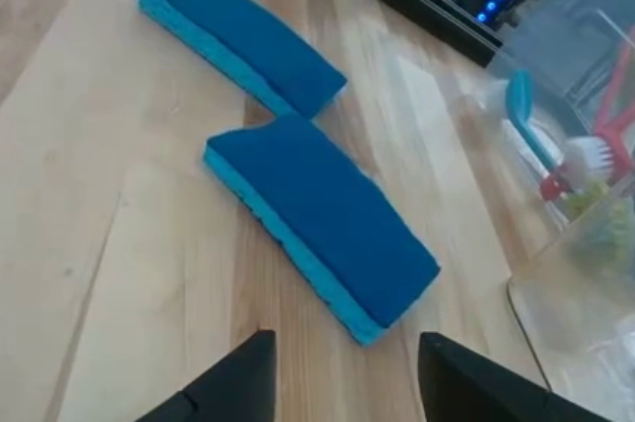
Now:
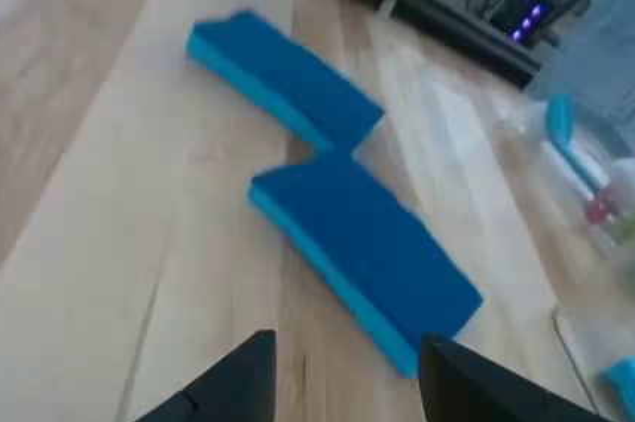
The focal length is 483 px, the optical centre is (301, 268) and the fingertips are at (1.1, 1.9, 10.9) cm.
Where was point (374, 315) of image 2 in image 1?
[332, 284]
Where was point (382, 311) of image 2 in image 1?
[339, 278]
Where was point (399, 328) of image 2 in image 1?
[357, 297]
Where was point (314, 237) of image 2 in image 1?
[274, 204]
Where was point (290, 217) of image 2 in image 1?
[249, 183]
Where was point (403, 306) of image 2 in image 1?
[361, 274]
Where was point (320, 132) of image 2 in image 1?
[280, 97]
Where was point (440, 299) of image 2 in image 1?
[400, 271]
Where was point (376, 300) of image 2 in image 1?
[334, 267]
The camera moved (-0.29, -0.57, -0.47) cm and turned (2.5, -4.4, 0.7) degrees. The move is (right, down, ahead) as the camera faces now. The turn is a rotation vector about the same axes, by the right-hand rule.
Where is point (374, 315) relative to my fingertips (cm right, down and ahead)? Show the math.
Same point in image 1: (332, 284)
Lens distortion: small, but the point shifts too little to triangulate reliably
Estimated depth ≈ 19.4 cm
Right of the camera = (x - centre x) * depth / focal length = (374 - 301) * 19.4 / 483 = 2.9 cm
Down from the camera = (y - centre y) * depth / focal length = (315 - 268) * 19.4 / 483 = 1.9 cm
From the fingertips = (right, down, depth) - fingertips = (2.9, 1.9, 19.4) - (1.1, 1.9, 10.9) = (1.8, 0.0, 8.5) cm
Between the fingers? no
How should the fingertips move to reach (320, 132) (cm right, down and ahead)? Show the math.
Same point in image 1: (280, 97)
Lens distortion: small, but the point shifts too little to triangulate reliably
Estimated depth ≈ 26.0 cm
Right of the camera = (x - centre x) * depth / focal length = (320 - 301) * 26.0 / 483 = 1.0 cm
Down from the camera = (y - centre y) * depth / focal length = (132 - 268) * 26.0 / 483 = -7.3 cm
From the fingertips = (right, down, depth) - fingertips = (1.0, -7.3, 26.0) - (1.1, 1.9, 10.9) = (-0.1, -9.2, 15.1) cm
Between the fingers? no
